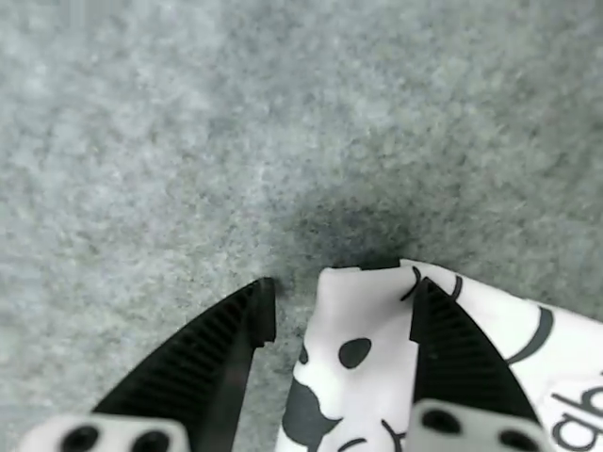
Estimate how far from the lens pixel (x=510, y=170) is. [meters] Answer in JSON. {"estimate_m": 0.110}
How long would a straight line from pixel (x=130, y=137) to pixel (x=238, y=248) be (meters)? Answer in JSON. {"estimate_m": 0.039}
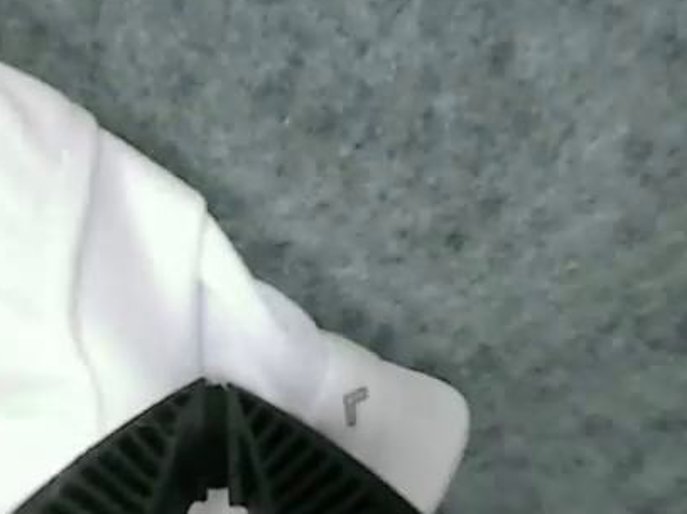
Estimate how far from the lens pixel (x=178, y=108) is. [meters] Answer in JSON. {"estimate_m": 0.104}
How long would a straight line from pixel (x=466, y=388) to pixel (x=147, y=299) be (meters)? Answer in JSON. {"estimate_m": 0.053}
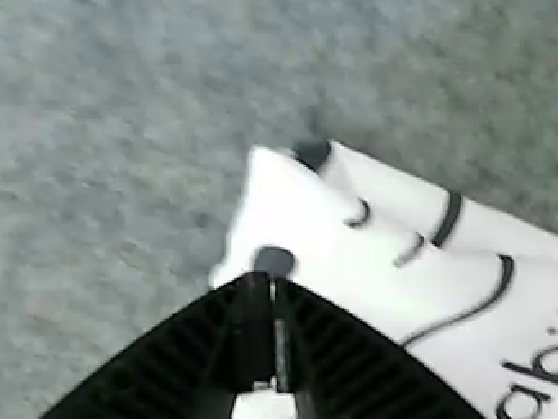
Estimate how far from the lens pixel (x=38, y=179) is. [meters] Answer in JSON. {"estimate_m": 0.186}
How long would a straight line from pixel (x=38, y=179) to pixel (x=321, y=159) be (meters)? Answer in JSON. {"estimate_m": 0.070}
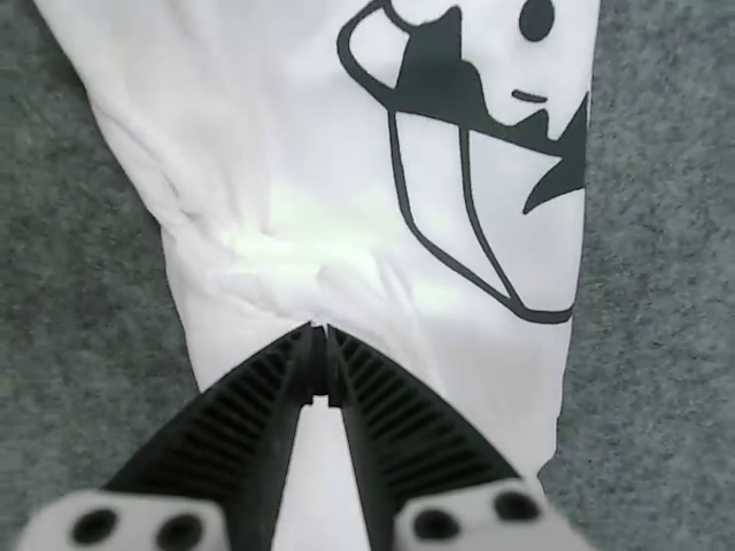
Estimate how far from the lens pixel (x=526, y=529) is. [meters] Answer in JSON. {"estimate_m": 0.073}
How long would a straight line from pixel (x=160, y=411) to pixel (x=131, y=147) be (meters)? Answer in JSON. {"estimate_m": 0.097}
